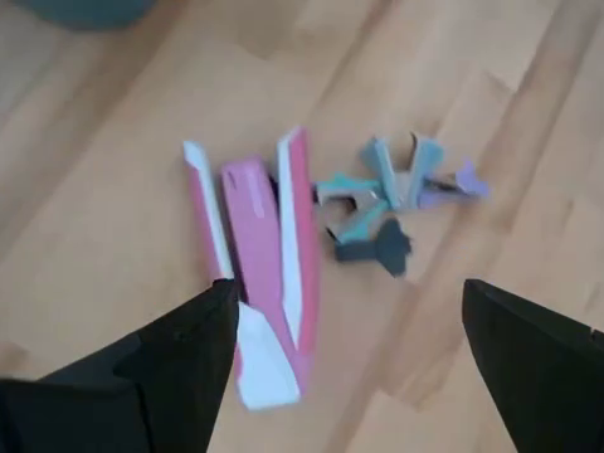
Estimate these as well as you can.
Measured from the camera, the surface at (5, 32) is 26.7 centimeters away.
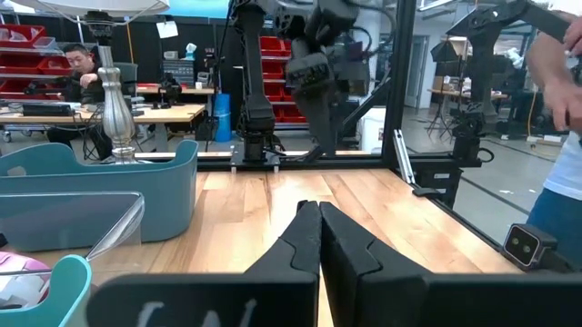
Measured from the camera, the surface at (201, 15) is 419.2 centimeters away.
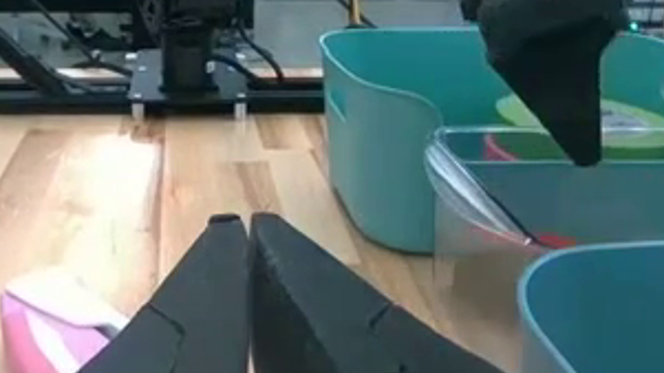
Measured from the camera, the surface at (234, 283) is 8.0 centimeters away.
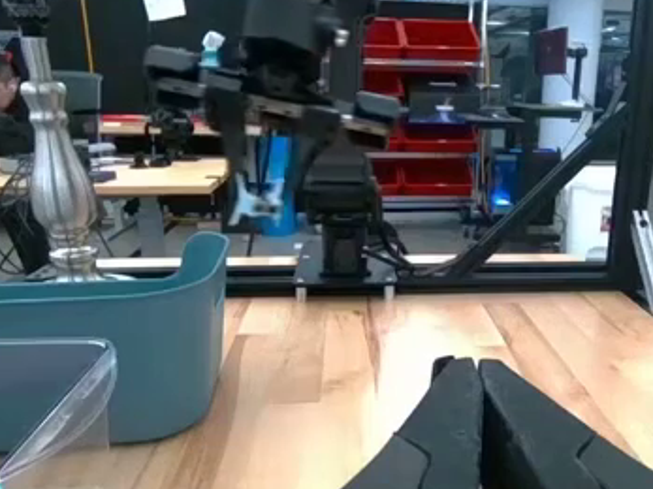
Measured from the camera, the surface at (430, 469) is 6.4 centimeters away.
